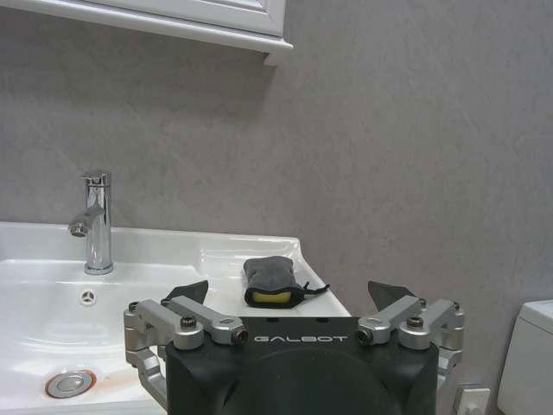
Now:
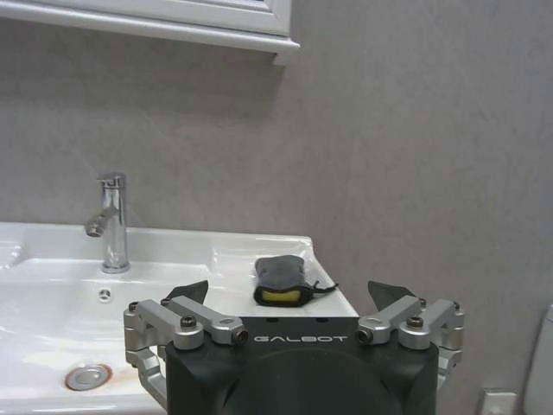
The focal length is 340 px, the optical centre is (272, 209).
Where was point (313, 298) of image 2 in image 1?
[304, 299]
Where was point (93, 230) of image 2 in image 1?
[78, 229]
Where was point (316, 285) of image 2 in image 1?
[307, 286]
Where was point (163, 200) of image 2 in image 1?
[149, 199]
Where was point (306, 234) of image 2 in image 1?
[293, 235]
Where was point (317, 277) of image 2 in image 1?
[307, 278]
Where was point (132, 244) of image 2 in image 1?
[117, 244]
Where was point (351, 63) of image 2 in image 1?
[340, 66]
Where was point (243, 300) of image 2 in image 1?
[233, 301]
